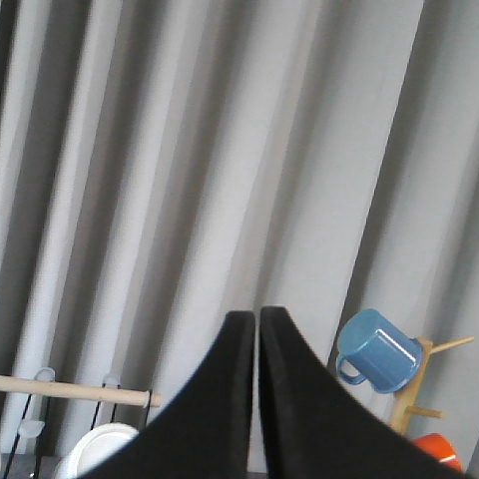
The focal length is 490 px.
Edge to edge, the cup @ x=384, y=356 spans 10.5 cm.
